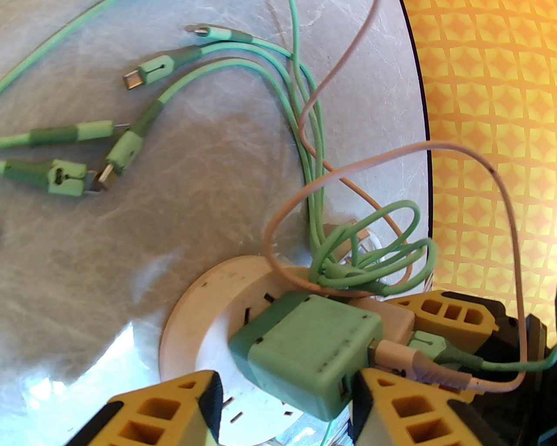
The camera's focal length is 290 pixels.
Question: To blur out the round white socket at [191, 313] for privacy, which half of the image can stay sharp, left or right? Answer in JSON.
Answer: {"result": "right"}

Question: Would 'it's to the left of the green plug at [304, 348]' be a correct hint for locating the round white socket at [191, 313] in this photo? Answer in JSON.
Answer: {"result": "yes"}

